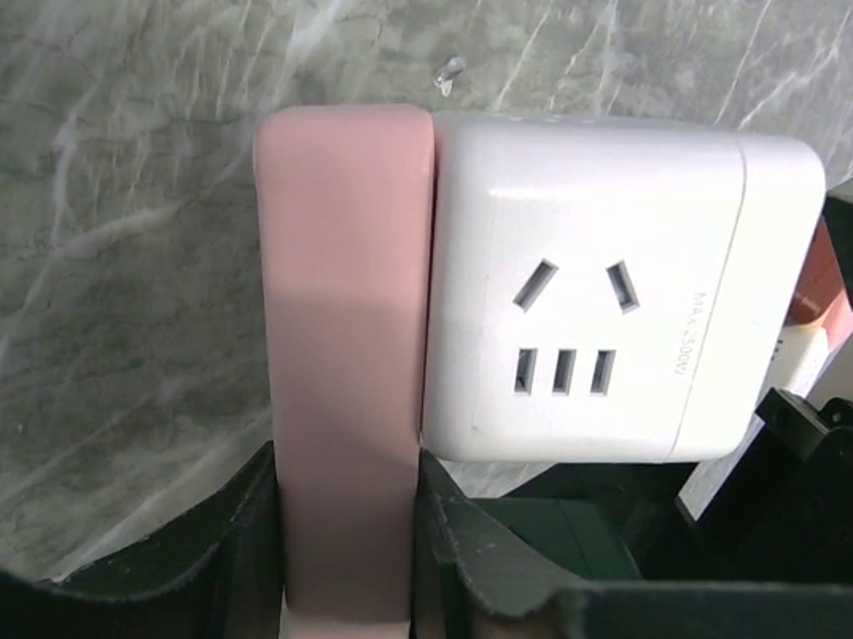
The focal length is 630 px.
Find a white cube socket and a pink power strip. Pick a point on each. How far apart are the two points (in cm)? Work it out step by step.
White cube socket: pixel (616, 258), depth ≈ 9.1 cm
Pink power strip: pixel (344, 174), depth ≈ 8.9 cm
Offset in the image plane ≈ 4.2 cm
Depth offset = 9.1 - 8.9 = 0.2 cm
Straight-line distance = √(offset in the image plane² + depth offset²) = √(4.2² + 0.2²) = 4.2 cm
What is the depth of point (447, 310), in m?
0.10
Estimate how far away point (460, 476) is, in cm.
27.8
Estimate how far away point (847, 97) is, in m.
0.45
